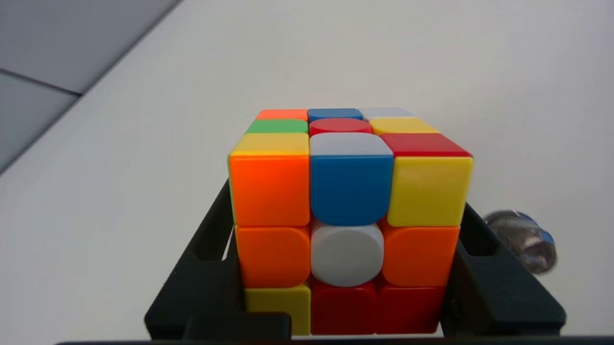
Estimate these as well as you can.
- Please compare the point at (594, 96) and the knob at (522, 239) and say which is nearer to the camera.
= knob at (522, 239)
- How much distance separates the camera from the point at (134, 191)? Report lengths in cm. A rough figure will do.
= 22
- Tell me the distance from the viewpoint to the point at (560, 168). Report lengths in cm. A rough figure will do.
= 17
- What depth does the camera see the point at (19, 180) at? Report lengths in cm. A rough figure will do.
= 23
- Nearer to camera: the point at (582, 287), or the point at (395, 233)?
= point at (395, 233)
